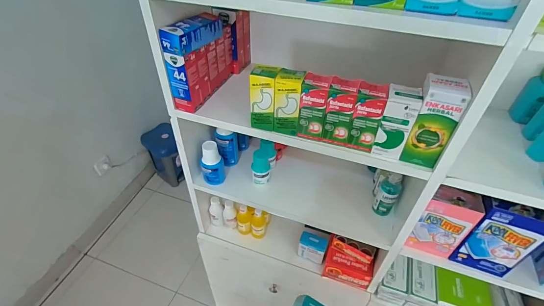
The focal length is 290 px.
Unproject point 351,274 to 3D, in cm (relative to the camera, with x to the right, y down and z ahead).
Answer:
(20.0, 30.5, 72.5)

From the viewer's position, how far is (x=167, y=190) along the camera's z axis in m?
1.788

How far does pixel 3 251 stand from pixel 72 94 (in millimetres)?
675

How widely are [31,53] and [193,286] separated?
1164 mm

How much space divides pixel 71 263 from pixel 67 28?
3.604ft

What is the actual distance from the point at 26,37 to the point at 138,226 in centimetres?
103.2

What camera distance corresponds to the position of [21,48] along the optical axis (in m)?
0.957

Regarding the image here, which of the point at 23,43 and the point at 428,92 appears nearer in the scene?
the point at 428,92

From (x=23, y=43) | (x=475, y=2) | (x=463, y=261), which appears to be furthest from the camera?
(x=23, y=43)

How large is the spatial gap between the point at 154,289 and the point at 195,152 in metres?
1.036

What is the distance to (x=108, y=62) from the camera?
4.471 ft

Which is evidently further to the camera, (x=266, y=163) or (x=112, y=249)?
(x=112, y=249)

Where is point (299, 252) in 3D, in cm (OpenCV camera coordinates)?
(7.7, 27.7, 80.1)

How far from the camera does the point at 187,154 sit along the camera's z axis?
26.03 inches

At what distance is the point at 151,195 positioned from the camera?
1765mm

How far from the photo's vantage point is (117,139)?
5.125 feet

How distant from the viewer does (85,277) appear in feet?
4.694

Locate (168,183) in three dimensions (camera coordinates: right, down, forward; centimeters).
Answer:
(-65.8, 19.5, 184.0)

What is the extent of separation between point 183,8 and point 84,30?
3.171ft

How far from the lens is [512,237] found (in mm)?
489

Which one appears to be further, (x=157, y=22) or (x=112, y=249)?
(x=112, y=249)

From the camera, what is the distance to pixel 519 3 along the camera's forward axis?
31.4cm

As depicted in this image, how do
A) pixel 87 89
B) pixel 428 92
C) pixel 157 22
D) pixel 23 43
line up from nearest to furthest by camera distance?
pixel 428 92 < pixel 157 22 < pixel 23 43 < pixel 87 89
